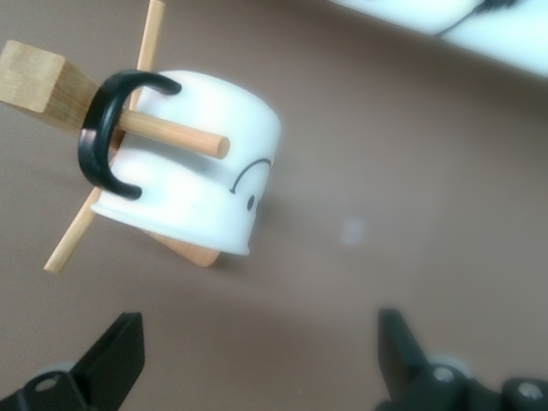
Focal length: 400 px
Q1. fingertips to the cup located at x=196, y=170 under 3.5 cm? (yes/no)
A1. no

